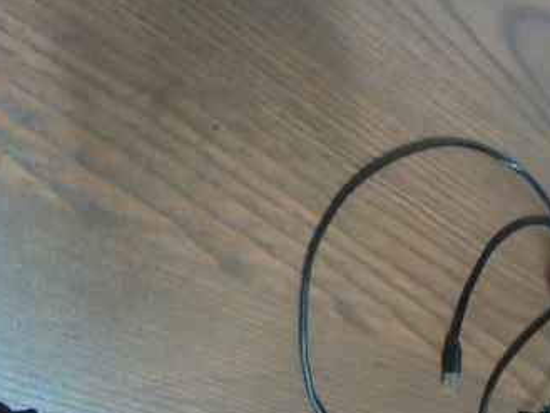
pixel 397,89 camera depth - 35 cm
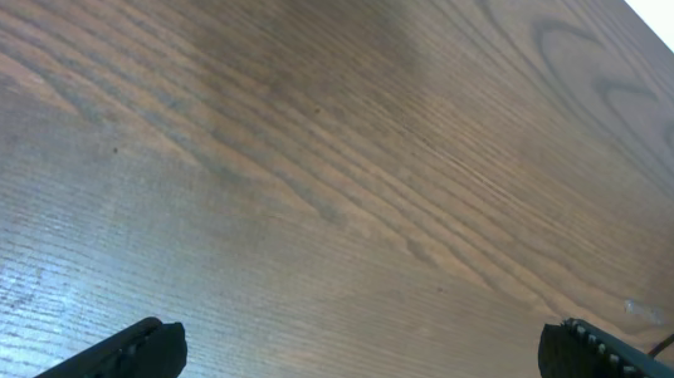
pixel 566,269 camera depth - 40 cm
